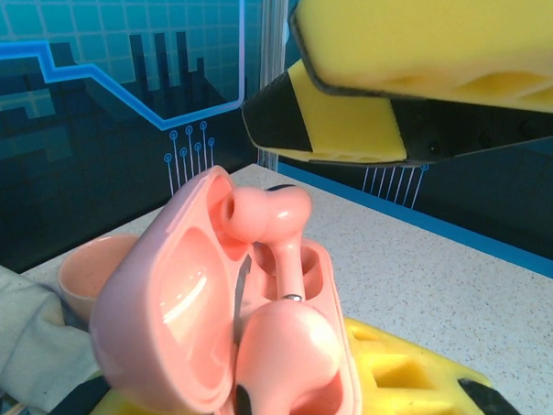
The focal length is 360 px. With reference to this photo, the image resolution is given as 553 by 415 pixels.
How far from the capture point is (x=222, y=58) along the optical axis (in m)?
0.683

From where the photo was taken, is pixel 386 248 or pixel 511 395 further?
pixel 386 248

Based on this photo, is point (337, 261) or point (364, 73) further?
point (337, 261)

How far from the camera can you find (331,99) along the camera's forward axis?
124mm

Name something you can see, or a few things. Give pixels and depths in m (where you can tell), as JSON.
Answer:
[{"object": "pink charging case", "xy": [171, 327]}, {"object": "grey cloth", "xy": [25, 336], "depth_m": 0.368}, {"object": "peach bowl", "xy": [89, 272], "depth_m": 0.445}]

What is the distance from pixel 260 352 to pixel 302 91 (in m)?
0.090

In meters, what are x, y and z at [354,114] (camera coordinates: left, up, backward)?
(-0.028, 0.033, -0.126)

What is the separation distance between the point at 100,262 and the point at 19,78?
24.5cm

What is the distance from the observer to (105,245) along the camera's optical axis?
0.459m

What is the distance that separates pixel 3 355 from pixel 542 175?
0.770 meters

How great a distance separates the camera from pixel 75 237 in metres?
0.566

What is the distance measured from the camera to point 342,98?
125 mm

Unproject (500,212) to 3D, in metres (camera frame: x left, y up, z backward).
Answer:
(-0.400, -0.008, -0.626)

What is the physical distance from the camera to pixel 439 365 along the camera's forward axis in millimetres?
68

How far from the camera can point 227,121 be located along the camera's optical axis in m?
0.755

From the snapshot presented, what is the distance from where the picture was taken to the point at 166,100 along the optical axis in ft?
2.015

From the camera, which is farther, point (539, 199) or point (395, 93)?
point (539, 199)

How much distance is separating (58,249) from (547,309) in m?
0.728
